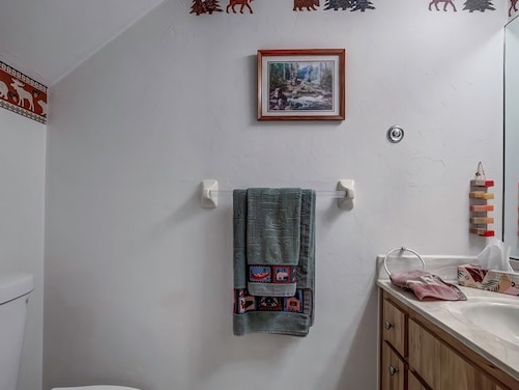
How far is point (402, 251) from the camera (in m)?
1.25
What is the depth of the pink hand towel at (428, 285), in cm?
103.3
